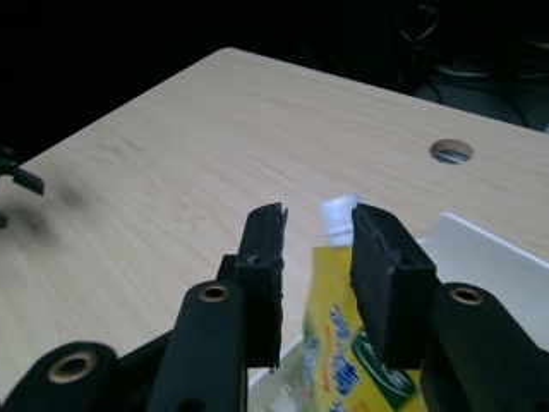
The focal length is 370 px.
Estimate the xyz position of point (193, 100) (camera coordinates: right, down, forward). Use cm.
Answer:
(-14.5, -18.9, 66.8)

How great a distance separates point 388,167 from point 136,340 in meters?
0.34

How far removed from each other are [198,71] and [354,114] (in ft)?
1.20

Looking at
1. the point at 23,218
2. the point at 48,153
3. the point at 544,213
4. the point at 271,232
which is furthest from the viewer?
the point at 48,153

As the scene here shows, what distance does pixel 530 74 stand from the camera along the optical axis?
5.234 feet

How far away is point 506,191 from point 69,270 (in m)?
0.50

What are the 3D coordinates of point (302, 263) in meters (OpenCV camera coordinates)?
(0.029, 0.059, 0.381)

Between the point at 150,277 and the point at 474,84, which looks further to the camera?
the point at 474,84

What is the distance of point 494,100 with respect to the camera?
1.61m

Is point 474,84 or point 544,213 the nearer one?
point 544,213

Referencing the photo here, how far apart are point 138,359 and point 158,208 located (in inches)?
17.35

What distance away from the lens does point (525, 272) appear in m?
0.24

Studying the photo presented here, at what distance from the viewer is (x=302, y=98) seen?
59.7cm

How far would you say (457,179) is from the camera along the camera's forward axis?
0.42 m

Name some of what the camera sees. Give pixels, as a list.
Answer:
- pouch [337,342]

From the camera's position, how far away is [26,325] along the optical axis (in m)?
0.40

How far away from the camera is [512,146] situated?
436mm

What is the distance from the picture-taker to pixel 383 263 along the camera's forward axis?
76mm
